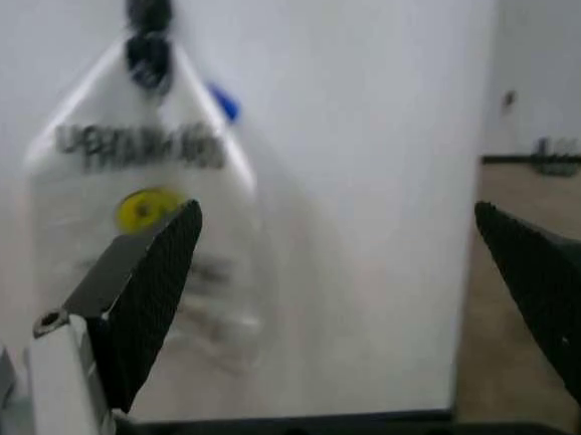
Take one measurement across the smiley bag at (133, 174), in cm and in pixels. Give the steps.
Actual span ≈ 30.0 cm
Opposite edges: (28, 183), (250, 166)
Apparent span = √((250 - 28)² + (183 - 166)²) = 223 px
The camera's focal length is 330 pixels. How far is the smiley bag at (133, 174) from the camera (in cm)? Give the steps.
Distance = focal length × actual span / apparent span = 330 × 30.0 / 223 = 44.4 cm
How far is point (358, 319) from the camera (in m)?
0.58
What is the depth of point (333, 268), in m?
0.56
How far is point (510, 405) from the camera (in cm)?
72.3
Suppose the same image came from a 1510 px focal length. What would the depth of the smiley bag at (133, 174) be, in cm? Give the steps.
Distance = focal length × actual span / apparent span = 1510 × 30.0 / 223 = 203.1 cm
